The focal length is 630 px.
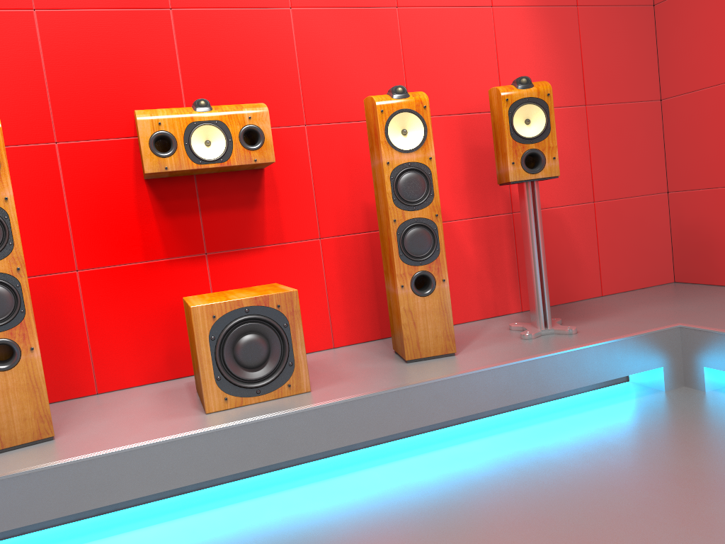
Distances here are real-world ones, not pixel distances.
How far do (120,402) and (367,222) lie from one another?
50.3 inches

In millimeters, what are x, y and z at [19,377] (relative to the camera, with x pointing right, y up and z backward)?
(-1054, -323, -1930)

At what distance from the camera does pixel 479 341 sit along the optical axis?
2640mm

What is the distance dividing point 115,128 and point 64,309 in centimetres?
74

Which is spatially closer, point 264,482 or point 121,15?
point 264,482

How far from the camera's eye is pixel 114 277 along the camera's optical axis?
2514mm

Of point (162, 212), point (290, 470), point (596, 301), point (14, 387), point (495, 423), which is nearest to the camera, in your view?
point (14, 387)

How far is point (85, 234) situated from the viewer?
247cm

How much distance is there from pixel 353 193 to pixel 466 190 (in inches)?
22.6

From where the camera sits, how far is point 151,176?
244cm

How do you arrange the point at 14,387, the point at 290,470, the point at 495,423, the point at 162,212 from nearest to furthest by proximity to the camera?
the point at 14,387 → the point at 290,470 → the point at 495,423 → the point at 162,212

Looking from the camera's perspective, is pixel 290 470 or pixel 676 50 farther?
pixel 676 50

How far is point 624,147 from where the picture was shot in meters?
3.34

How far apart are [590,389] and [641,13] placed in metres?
2.07

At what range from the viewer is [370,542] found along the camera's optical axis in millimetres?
1615

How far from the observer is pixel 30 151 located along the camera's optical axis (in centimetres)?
239

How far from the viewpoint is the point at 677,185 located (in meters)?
3.38

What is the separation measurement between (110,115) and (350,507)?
1747 mm

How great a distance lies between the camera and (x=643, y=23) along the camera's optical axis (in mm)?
3338

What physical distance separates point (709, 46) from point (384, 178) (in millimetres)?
1938

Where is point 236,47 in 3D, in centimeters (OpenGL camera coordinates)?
(-53, 94, -263)

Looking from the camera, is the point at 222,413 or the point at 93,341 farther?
the point at 93,341

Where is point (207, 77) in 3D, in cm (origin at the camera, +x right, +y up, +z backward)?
(-64, 80, -260)
